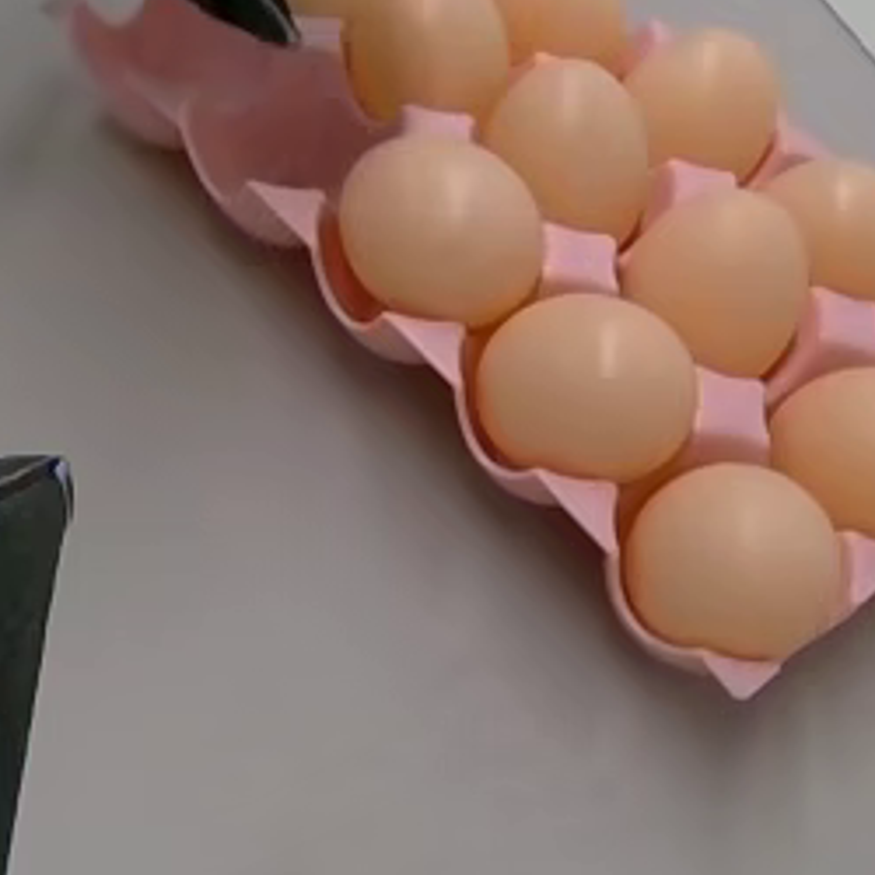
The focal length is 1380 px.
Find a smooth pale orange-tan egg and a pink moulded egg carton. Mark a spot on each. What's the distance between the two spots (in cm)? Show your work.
Smooth pale orange-tan egg: pixel (729, 547), depth ≈ 25.8 cm
Pink moulded egg carton: pixel (264, 117), depth ≈ 33.0 cm
Gap across the image ≈ 13.5 cm
Depth gap = 33.0 − 25.8 = 7.2 cm
Straight-line distance = √(gap across the image² + depth gap²) = √(13.5² + 7.2²) = 15.3 cm
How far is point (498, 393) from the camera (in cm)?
27.5
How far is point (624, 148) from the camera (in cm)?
31.8
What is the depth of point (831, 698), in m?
0.282
